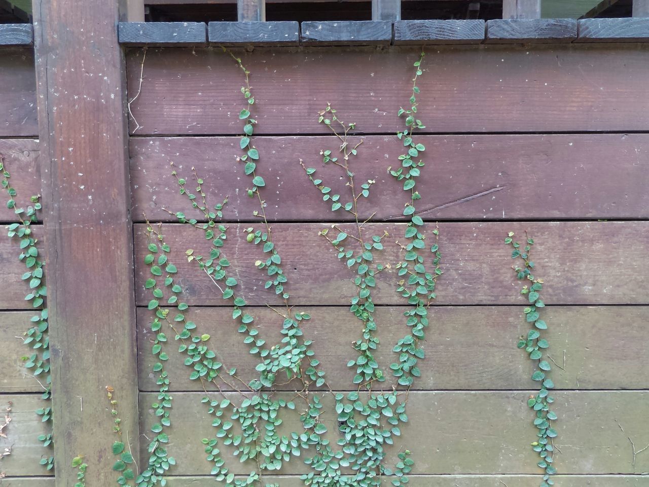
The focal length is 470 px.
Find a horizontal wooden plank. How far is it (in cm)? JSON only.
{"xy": [438, 32], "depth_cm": 73.0}
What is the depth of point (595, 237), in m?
0.77
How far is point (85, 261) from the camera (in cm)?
74.9
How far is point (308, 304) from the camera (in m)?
0.78
